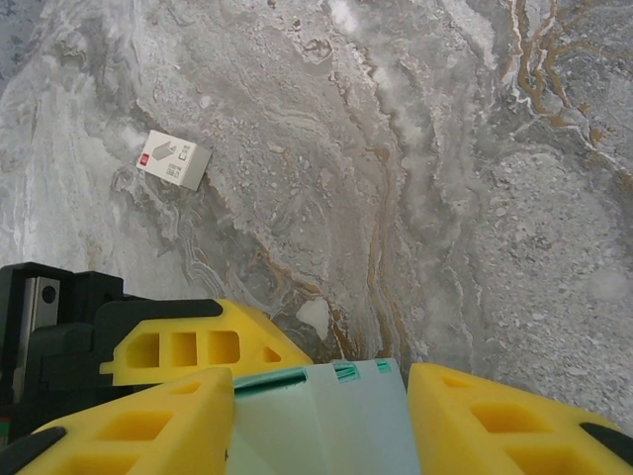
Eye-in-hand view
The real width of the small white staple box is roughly 3.0 cm.
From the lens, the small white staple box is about 25.9 cm away.
